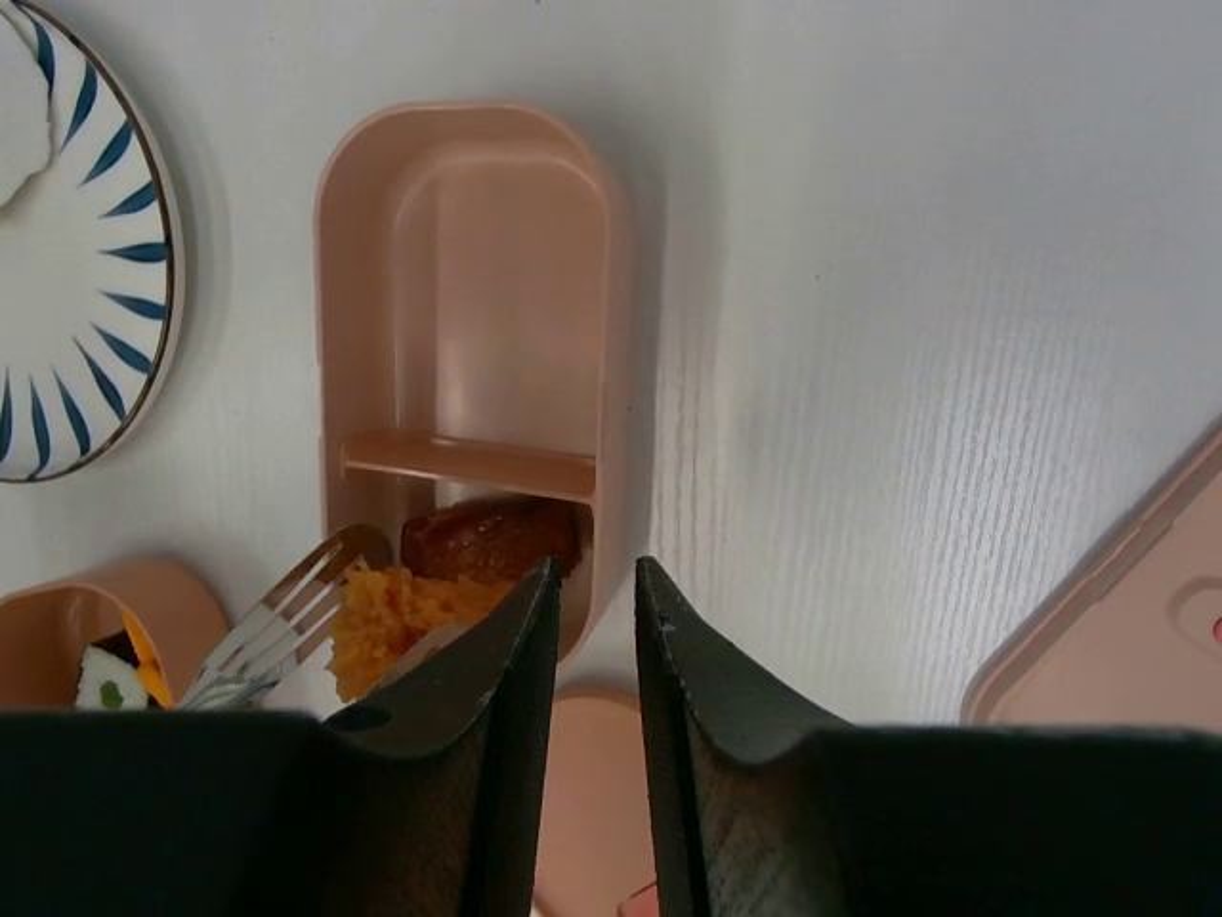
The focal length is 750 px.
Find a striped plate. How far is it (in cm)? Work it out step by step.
Position in the image: (90, 258)
Edge pixels: (91, 54), (91, 461)
Apparent size = 461 - 54 = 407 px
Physical size: about 16.4 cm
Depth = focal length * physical size / apparent size = 750 * 16.4 / 407 = 30.2 cm
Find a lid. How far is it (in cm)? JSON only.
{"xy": [1121, 650], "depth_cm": 23.8}
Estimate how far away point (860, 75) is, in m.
0.230
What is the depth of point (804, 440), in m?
0.256
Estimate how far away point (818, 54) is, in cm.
23.3
